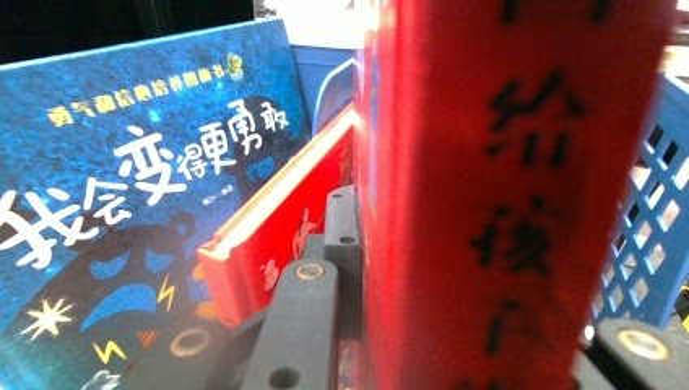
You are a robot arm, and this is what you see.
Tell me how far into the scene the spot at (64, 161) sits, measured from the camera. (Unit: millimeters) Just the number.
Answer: 152
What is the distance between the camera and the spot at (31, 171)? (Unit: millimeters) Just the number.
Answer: 144
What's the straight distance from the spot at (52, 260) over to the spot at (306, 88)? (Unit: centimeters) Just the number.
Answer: 18.6
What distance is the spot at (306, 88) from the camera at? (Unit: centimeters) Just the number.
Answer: 26.6
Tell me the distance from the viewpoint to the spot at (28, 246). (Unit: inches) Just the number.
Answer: 5.7
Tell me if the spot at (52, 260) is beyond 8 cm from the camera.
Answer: yes
